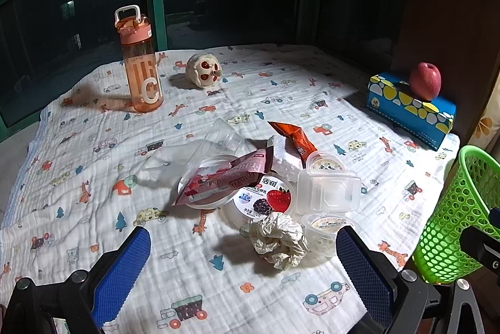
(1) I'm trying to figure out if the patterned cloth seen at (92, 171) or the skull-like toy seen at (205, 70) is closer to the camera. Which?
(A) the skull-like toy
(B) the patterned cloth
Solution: (B) the patterned cloth
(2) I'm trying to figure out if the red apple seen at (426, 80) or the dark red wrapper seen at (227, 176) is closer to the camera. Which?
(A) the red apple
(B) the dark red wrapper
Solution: (B) the dark red wrapper
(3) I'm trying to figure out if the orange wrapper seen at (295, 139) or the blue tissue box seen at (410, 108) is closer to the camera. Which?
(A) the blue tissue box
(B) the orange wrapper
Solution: (B) the orange wrapper
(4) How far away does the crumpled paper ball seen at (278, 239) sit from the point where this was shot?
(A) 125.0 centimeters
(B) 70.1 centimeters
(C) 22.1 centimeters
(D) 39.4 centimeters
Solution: (C) 22.1 centimeters
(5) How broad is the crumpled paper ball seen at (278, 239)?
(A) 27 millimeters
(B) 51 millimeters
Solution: (B) 51 millimeters
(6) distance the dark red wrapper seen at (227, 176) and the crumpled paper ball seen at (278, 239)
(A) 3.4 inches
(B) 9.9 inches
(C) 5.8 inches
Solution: (A) 3.4 inches
